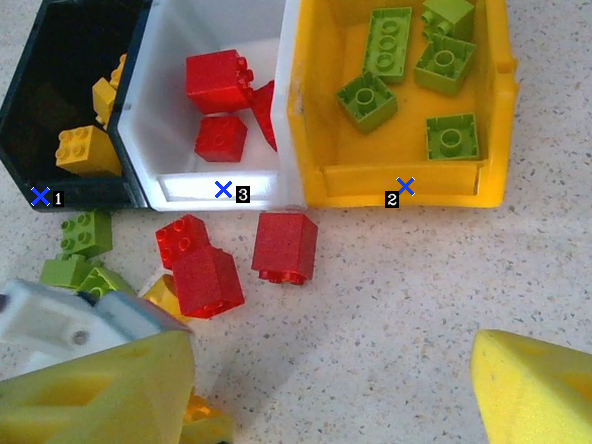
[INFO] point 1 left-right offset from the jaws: left: 0.234 m
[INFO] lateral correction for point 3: left
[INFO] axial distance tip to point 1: 0.221 m
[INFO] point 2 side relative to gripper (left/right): right
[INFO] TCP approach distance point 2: 0.148 m
